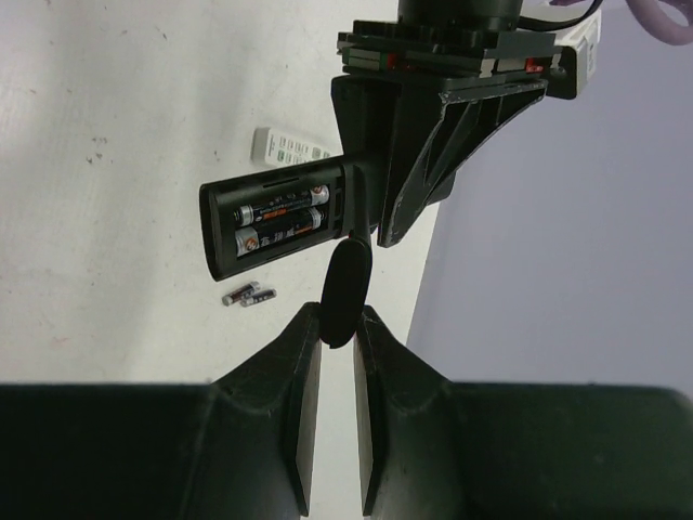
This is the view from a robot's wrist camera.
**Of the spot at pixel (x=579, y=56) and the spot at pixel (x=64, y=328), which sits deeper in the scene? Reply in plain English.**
The spot at pixel (x=64, y=328), it's more distant.

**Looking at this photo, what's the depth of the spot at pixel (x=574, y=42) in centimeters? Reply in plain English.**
About 22.4 cm from the camera.

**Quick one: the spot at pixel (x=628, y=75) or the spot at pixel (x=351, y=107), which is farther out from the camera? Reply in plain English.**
The spot at pixel (x=628, y=75) is deeper.

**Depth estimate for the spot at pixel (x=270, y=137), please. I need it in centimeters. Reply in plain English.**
The camera is 40.6 cm from the spot at pixel (x=270, y=137).

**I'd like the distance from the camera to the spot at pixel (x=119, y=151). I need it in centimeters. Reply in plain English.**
Approximately 31.5 cm.

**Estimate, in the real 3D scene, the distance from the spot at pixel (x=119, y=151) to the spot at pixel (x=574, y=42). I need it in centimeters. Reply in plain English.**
Somewhere around 30.6 cm.

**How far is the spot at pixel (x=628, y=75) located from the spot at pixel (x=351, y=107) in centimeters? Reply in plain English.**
Roughly 68.2 cm.

